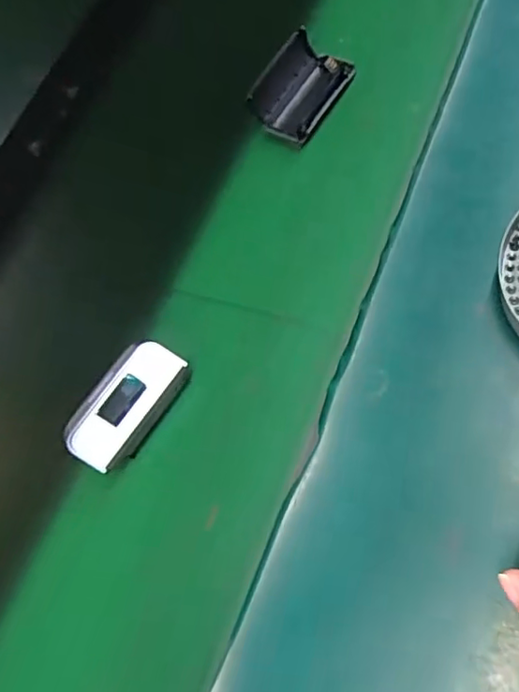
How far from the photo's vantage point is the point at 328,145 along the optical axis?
400mm

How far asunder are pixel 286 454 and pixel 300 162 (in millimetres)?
210

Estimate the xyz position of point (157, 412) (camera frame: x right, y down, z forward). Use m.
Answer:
(-0.050, 0.039, 0.360)

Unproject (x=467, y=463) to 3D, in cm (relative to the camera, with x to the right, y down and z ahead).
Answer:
(11.0, 6.0, 27.7)

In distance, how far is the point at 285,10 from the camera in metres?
0.862

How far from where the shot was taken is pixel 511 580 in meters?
0.210

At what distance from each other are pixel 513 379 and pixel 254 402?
0.486 ft

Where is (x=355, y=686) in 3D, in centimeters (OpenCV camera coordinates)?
(4.8, 15.4, 25.7)

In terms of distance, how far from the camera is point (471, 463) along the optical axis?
276mm

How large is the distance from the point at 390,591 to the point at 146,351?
0.191 m

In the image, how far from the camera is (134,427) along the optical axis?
0.355 meters

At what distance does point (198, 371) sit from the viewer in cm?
37.5

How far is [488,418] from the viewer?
0.916ft

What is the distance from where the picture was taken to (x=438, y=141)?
0.345 m

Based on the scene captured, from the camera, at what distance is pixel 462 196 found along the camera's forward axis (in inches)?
12.94

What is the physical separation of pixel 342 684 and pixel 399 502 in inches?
3.34
